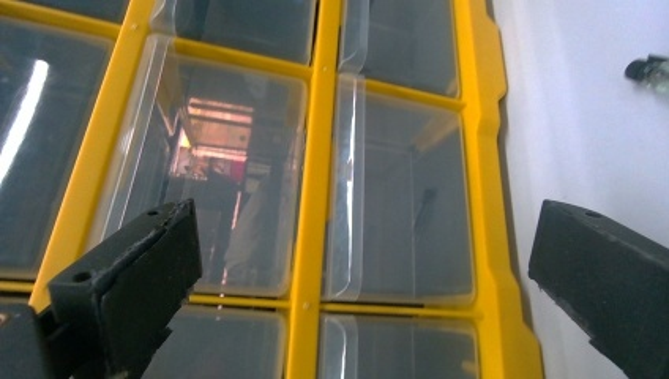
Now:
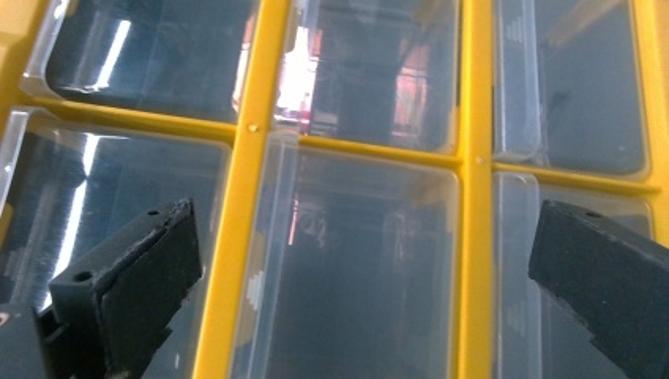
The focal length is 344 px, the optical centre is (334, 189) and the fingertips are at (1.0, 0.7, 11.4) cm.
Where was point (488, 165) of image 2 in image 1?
[315, 307]
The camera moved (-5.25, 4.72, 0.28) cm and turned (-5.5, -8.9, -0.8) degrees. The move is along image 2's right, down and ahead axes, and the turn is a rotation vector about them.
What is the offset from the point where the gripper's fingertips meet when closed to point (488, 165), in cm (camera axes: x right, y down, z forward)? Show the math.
In image 1: (315, 307)
Lens distortion: small
With the camera's turn undone = (315, 307) rotated by (5.5, 8.9, 0.8) degrees = (367, 272)
Disparity in x = 367 - 488 = -121 px
Pixels from centre = 367 - 334 = 33 px
Depth = (focal length × move right - pixels from centre × move ahead) / disparity = (344 × (-5.25) - 33 × 0.28) / (-121) = (-1806 - 9.24) / (-121) = -1815.24 / (-121) = 15.0 cm
Right of the camera = (x - centre x) × depth / focal length = (488 - 334) × 15.0 / 344 = 6.7 cm
Down from the camera = (y - centre y) × depth / focal length = (165 - 189) × 15.0 / 344 = -1.0 cm
From the fingertips = (right, down, depth) - fingertips = (6.7, -1.0, 15.0) - (1.0, 0.7, 11.4) = (5.7, -1.7, 3.6) cm
If I closed now, would that point be between the fingertips? no
